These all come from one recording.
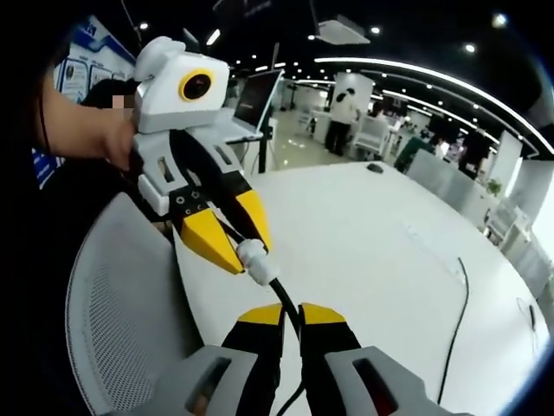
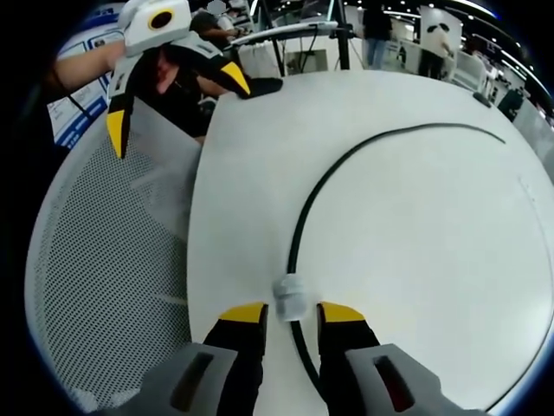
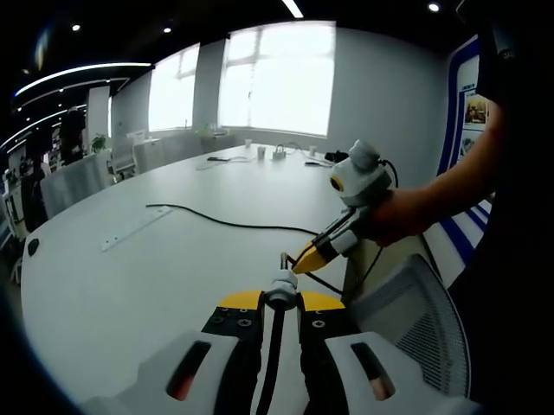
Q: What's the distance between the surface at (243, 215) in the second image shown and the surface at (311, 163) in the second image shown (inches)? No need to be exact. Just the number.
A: 4
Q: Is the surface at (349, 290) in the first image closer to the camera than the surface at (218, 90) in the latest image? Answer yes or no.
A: yes
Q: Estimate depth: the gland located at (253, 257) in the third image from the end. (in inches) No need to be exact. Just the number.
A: 5
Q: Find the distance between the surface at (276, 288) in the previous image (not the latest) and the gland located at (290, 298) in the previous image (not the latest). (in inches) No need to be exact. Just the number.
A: 1
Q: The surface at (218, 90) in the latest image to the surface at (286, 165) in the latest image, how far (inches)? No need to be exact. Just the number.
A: 96
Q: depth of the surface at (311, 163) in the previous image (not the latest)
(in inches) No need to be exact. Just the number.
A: 8
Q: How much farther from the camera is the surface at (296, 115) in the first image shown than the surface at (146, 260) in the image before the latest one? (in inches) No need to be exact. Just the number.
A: 178
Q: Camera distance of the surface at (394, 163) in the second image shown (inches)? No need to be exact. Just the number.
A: 7
